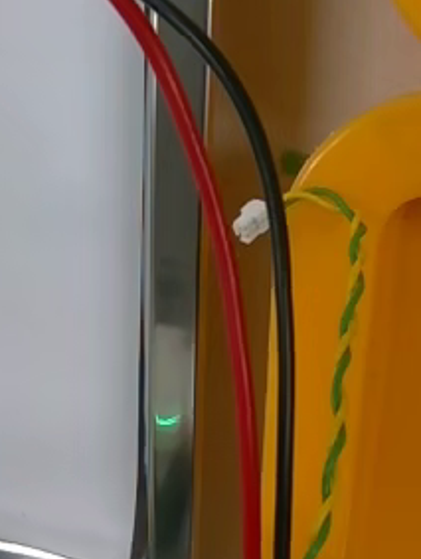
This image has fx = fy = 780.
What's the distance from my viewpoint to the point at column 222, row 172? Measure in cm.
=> Approximately 19.6 cm
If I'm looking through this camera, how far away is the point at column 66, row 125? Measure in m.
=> Approximately 0.200 m
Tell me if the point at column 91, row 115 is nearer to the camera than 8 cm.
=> No
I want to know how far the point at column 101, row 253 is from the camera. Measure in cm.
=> Approximately 20.6 cm
